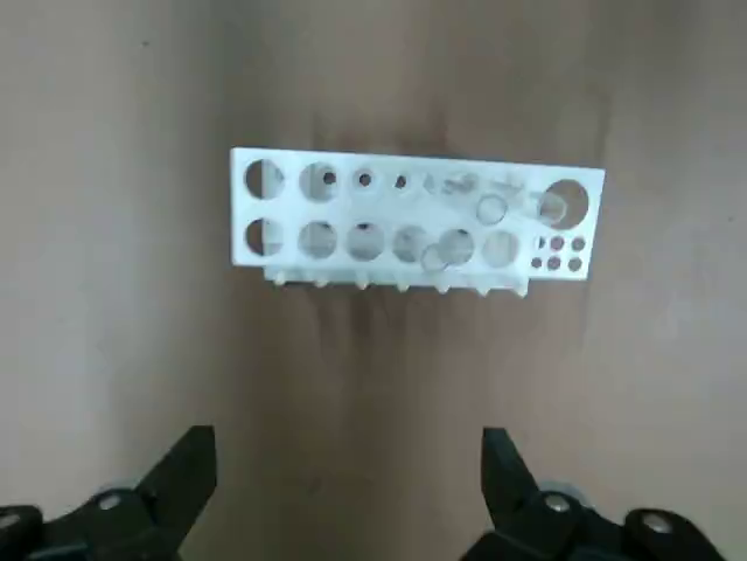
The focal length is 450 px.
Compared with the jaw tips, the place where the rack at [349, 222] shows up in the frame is higher.
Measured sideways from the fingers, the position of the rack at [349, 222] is 0.9 cm left.
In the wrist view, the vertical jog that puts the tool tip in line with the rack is 7.4 cm up.
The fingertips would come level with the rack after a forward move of 12.5 cm.
